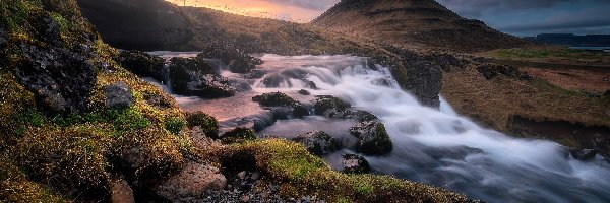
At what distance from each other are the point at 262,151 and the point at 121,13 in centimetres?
3292

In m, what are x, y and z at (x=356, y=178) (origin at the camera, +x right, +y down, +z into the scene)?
(1.62, 2.42, 12.99)

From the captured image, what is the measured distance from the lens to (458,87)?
167ft

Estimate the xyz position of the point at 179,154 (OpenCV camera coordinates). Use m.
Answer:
(-3.71, 1.58, 12.16)

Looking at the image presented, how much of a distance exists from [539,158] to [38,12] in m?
29.2

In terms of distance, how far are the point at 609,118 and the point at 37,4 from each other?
1776 inches

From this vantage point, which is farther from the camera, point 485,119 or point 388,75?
point 388,75

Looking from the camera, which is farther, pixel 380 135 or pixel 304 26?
pixel 304 26

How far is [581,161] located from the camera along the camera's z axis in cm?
2780

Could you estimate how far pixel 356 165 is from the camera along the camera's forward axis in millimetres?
17000

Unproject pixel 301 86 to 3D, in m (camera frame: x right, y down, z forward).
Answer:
(-0.31, -1.26, 35.34)

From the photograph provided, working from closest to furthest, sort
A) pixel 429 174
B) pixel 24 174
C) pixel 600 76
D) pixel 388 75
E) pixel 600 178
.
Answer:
pixel 24 174 < pixel 429 174 < pixel 600 178 < pixel 388 75 < pixel 600 76

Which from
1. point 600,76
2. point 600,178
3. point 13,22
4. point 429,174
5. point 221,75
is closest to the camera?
point 13,22

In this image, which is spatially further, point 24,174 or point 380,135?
point 380,135

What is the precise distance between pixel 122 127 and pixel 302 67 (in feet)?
94.3

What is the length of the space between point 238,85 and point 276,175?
20.4 m

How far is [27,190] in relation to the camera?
777 centimetres

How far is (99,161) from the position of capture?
9.89 m

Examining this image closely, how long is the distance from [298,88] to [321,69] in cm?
761

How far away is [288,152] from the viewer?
13570mm

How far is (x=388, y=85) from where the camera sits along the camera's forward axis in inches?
1703

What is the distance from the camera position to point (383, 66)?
165 ft

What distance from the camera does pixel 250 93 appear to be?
100 ft
